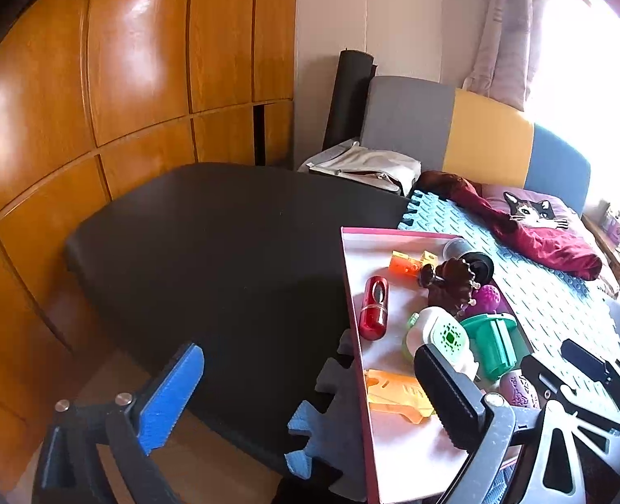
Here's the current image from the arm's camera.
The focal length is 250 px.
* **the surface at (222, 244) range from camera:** 14 inches
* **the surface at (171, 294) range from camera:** 11 inches
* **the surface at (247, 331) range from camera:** 9 inches
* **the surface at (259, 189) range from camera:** 21 inches
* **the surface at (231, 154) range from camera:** 41 inches
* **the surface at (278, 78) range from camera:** 44 inches
